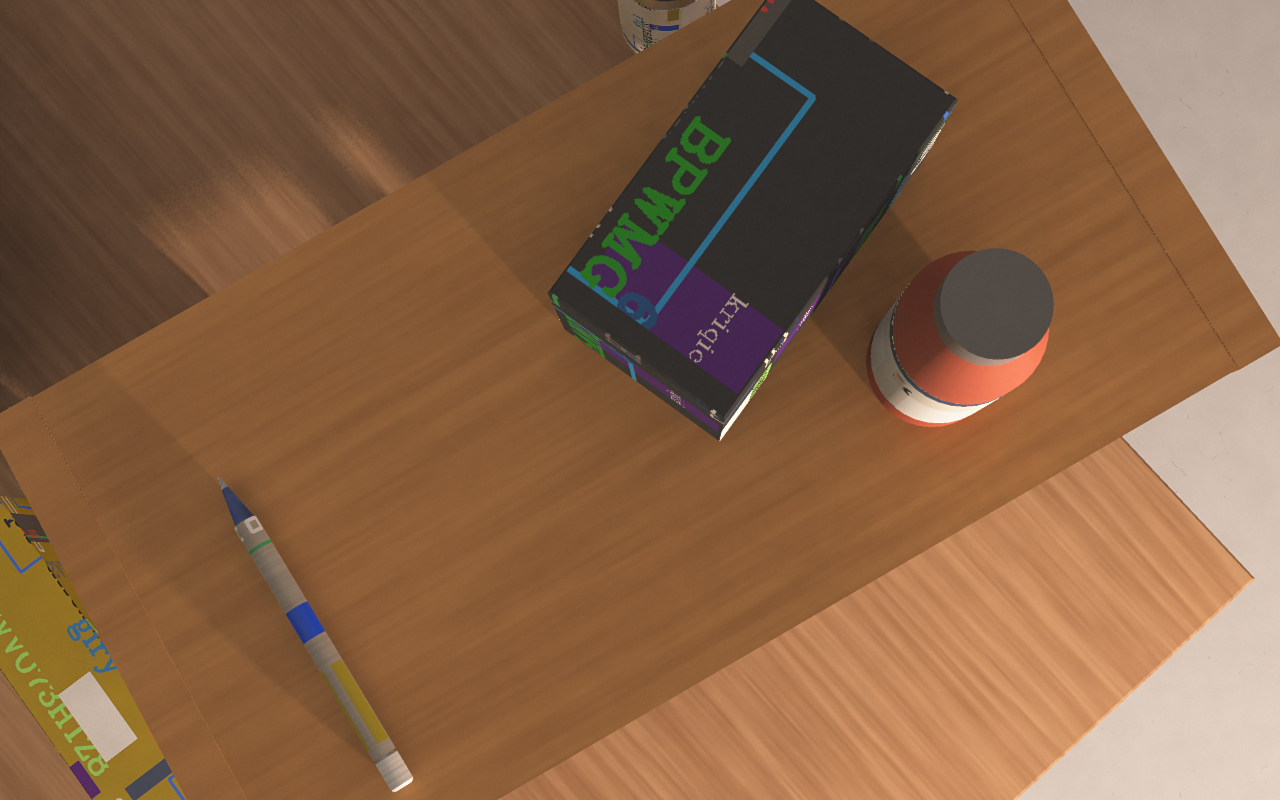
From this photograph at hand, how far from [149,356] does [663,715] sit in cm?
62.8

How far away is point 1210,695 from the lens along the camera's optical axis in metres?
1.82

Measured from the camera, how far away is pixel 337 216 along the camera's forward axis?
3.869ft

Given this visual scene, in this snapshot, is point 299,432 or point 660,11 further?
point 660,11

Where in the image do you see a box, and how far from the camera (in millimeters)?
(750, 209), 504 millimeters

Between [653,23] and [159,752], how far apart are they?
0.55m

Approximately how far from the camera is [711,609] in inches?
22.27

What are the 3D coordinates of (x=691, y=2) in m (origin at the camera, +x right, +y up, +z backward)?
(0.032, 0.250, -1.067)

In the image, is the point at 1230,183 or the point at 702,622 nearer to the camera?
the point at 702,622

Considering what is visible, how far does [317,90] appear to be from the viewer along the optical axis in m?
1.19

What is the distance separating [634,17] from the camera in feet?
3.62

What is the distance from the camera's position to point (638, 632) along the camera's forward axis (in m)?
0.57

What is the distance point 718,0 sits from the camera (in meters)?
1.92

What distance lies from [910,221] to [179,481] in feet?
0.86

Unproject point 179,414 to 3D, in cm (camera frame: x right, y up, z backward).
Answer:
(-15.6, -0.5, -57.7)

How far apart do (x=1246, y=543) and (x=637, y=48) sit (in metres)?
1.02

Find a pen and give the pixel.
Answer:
[317, 643]

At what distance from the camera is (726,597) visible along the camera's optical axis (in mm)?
566

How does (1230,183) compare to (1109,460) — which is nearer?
(1109,460)
